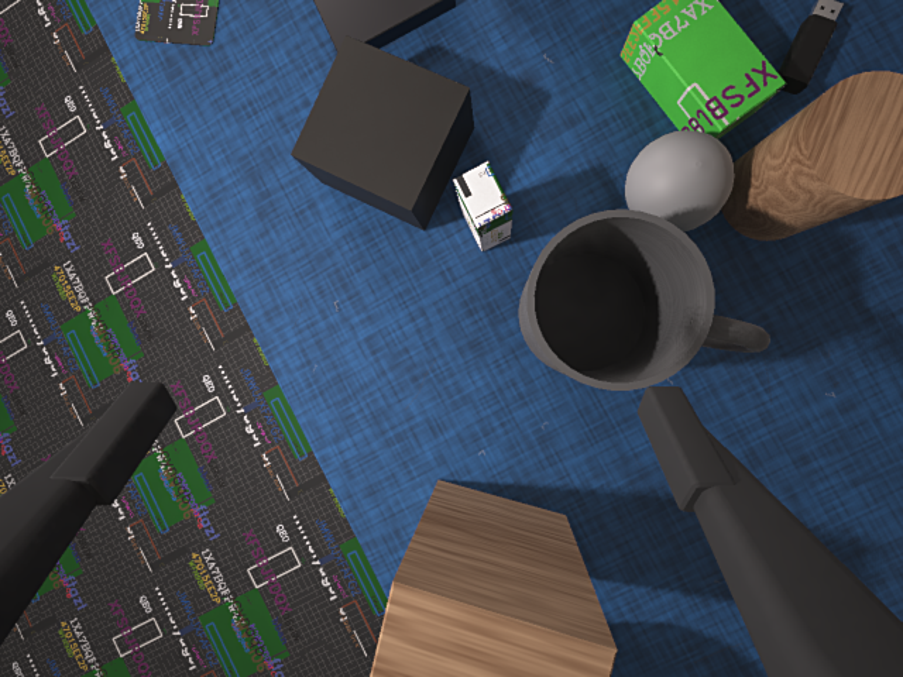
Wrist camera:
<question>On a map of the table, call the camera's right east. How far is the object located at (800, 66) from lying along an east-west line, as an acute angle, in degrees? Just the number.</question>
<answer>65</answer>
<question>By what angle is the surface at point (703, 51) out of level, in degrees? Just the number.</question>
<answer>0</answer>
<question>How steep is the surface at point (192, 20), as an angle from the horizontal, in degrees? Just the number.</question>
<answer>0</answer>
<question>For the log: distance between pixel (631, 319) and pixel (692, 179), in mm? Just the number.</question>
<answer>76</answer>
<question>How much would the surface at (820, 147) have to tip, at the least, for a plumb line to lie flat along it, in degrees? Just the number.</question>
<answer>90</answer>
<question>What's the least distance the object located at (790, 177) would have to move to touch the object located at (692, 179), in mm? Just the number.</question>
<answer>7</answer>
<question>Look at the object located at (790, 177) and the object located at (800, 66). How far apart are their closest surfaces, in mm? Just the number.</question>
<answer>30</answer>
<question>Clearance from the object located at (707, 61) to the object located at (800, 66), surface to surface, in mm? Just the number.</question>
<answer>14</answer>
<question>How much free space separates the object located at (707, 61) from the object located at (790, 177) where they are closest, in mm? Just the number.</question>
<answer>15</answer>
